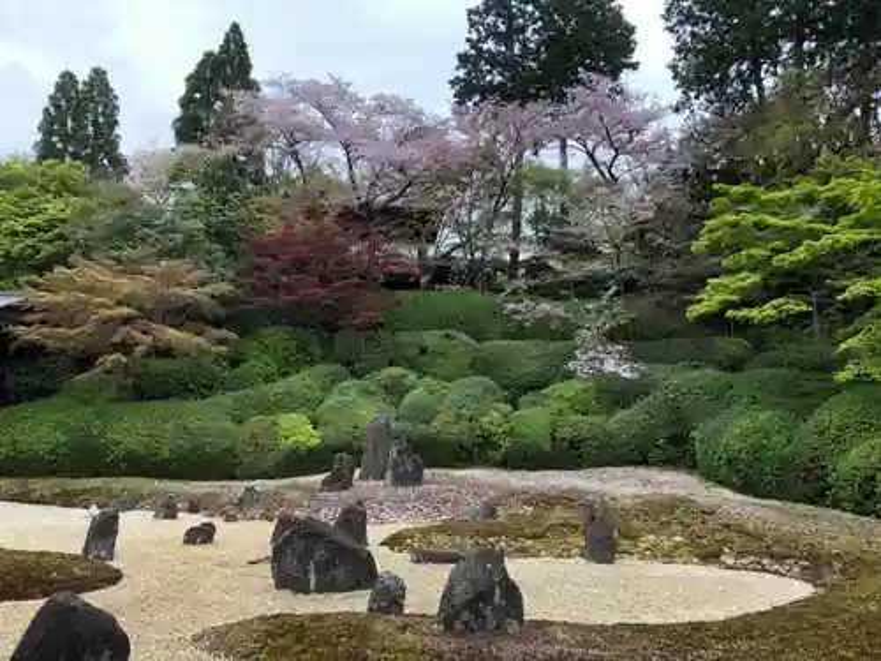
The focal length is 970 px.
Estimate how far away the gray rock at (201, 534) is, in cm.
1150.8
